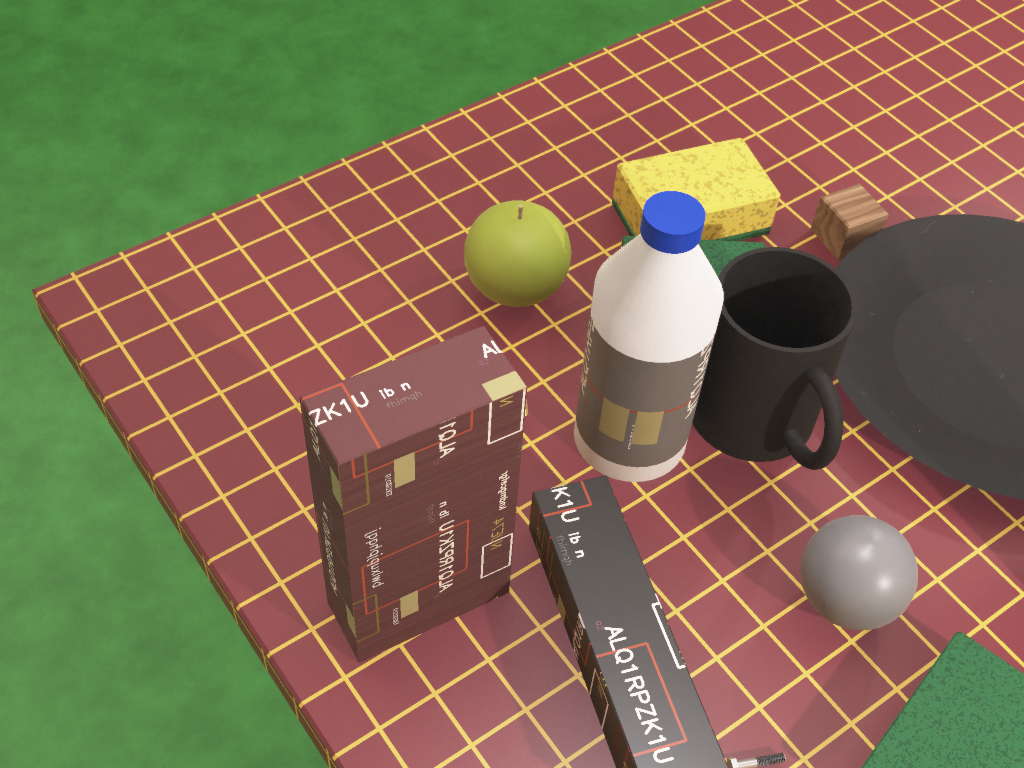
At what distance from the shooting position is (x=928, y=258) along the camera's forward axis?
849mm

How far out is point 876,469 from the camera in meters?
0.755

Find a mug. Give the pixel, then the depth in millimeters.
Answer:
(768, 380), 696 millimeters

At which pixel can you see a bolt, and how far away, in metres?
[756, 761], 0.635 metres

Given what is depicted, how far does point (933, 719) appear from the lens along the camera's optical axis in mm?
631

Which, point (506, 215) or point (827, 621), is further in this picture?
point (506, 215)

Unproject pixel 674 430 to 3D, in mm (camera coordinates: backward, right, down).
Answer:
(-711, 90, 26)

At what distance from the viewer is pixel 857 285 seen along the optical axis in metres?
0.826

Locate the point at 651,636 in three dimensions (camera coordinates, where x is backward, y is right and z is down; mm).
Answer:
(-640, 69, 125)

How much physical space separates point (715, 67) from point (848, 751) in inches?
21.26

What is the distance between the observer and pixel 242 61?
2.002 metres

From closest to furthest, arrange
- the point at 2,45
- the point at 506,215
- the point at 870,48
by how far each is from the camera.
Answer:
the point at 506,215 → the point at 870,48 → the point at 2,45

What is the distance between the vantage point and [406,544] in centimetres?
59.9

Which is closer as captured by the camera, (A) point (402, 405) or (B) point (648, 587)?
(A) point (402, 405)

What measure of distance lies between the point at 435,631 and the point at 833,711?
0.685 feet

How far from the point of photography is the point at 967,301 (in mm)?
836

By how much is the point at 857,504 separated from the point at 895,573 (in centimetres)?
9.4

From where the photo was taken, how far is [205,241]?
844mm

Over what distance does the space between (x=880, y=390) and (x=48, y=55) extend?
1615 millimetres
